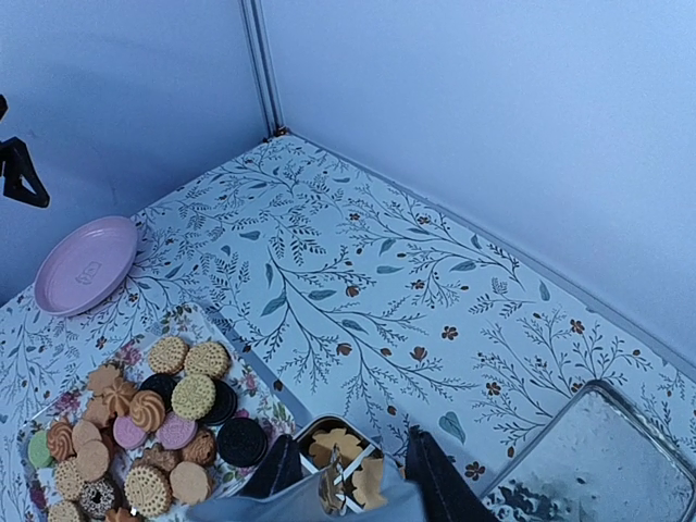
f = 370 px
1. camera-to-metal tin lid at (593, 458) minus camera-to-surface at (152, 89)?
-289mm.
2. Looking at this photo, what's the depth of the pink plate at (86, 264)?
477mm.
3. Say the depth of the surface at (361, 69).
484mm.
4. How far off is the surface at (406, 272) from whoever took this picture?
423mm.
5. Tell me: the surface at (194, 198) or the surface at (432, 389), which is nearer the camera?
The surface at (432, 389).
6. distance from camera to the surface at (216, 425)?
302mm.
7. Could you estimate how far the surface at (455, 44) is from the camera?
352mm.
